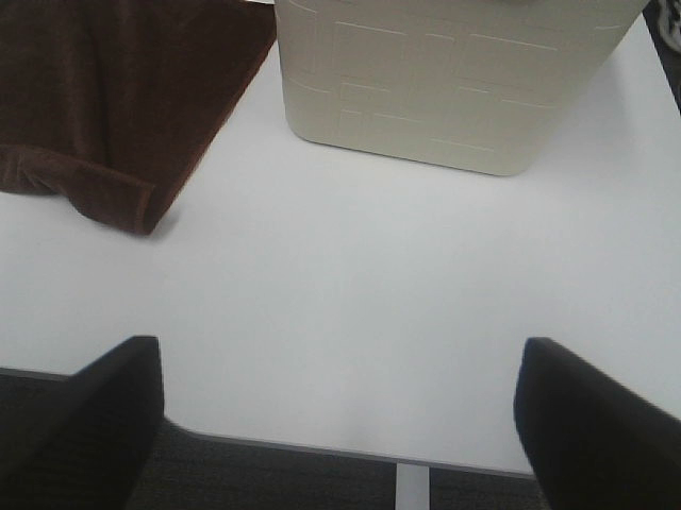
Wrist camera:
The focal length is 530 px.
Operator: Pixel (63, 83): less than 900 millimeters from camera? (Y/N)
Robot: Y.
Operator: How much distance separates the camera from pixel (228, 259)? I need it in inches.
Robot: Around 15.6 inches.
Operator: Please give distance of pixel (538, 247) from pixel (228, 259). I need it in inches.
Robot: Straight line: 9.6 inches.
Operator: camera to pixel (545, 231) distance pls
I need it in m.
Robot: Looks like 0.434 meters.
